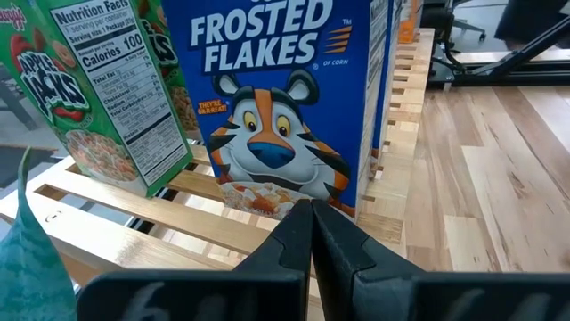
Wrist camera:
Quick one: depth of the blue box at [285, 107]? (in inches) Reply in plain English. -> Measured from the camera, the blue box at [285, 107] is 4.1 inches away.
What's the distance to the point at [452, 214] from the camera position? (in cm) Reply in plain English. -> The estimated depth of the point at [452, 214] from the camera is 34.4 centimeters.
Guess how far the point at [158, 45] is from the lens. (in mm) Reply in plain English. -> The point at [158, 45] lies at roughly 173 millimeters from the camera.
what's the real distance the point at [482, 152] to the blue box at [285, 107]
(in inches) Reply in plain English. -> distance from the point at [482, 152] to the blue box at [285, 107] is roughly 16.8 inches
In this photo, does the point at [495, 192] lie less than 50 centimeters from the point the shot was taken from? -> Yes.
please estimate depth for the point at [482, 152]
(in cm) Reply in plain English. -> The camera is separated from the point at [482, 152] by 42.0 centimeters.
